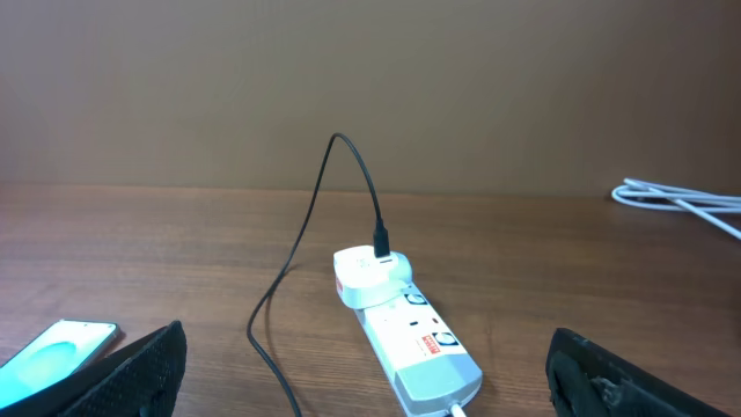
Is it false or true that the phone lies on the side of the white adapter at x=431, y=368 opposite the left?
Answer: false
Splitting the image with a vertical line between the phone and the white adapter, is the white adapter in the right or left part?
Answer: right
